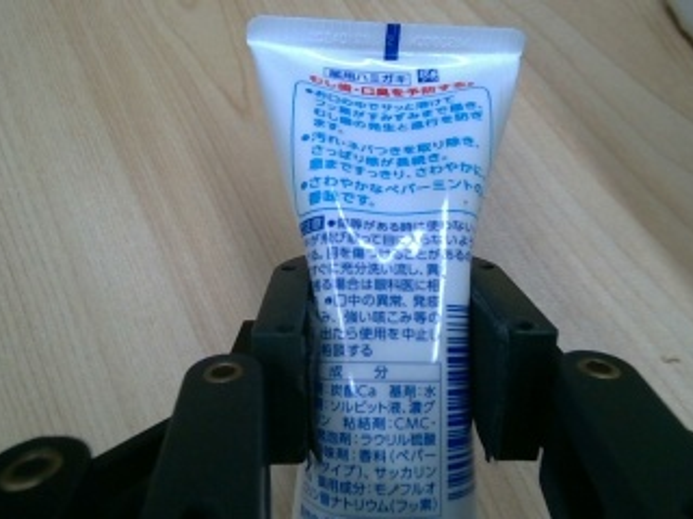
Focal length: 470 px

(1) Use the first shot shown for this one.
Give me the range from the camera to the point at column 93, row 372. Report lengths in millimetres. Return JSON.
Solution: {"result_mm": 130}
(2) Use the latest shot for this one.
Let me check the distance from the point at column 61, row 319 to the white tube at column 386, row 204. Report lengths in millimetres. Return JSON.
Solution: {"result_mm": 108}
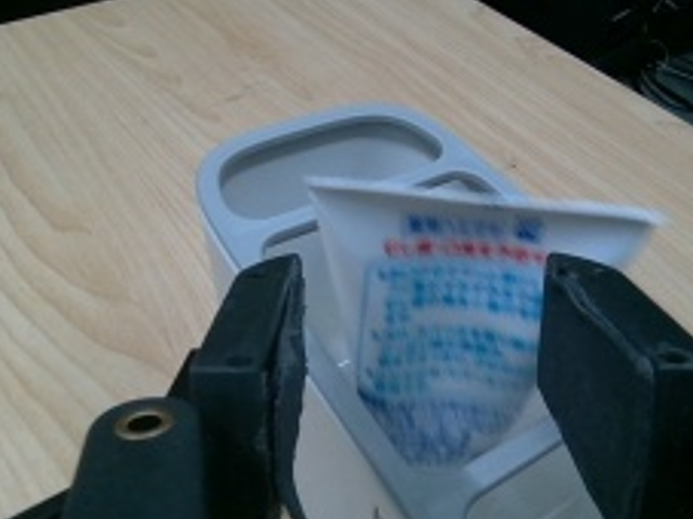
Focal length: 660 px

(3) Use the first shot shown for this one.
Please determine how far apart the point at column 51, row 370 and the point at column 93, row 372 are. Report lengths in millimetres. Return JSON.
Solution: {"result_mm": 12}
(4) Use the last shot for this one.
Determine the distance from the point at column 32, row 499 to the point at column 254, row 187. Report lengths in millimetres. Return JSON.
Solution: {"result_mm": 139}
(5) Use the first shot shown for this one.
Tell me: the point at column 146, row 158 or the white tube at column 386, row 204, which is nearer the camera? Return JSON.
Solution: {"result": "white tube at column 386, row 204"}
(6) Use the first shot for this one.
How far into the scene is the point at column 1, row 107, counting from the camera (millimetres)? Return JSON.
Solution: {"result_mm": 155}
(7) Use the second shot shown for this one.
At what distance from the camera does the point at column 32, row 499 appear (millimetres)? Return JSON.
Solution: {"result_mm": 231}
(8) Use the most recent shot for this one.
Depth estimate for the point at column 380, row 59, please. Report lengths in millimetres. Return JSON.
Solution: {"result_mm": 451}
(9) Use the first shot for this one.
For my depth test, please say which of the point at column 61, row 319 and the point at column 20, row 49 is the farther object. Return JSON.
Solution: {"result": "point at column 20, row 49"}
